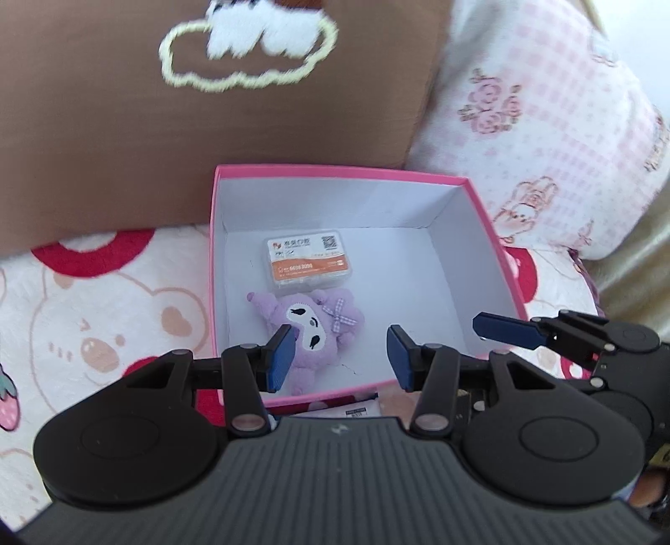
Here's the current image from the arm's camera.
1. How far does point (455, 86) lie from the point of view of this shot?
About 0.298m.
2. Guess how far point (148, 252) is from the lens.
About 0.314m.
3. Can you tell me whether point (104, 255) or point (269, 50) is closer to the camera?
Point (269, 50).
